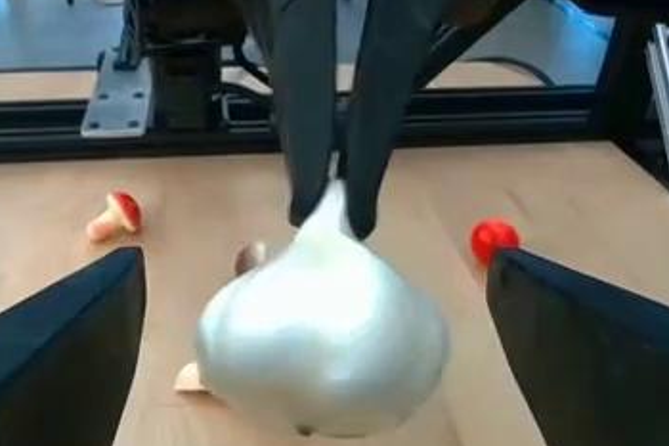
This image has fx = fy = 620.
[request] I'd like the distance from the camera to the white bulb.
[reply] ~8.3 cm.
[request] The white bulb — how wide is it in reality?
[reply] ~3.0 cm.
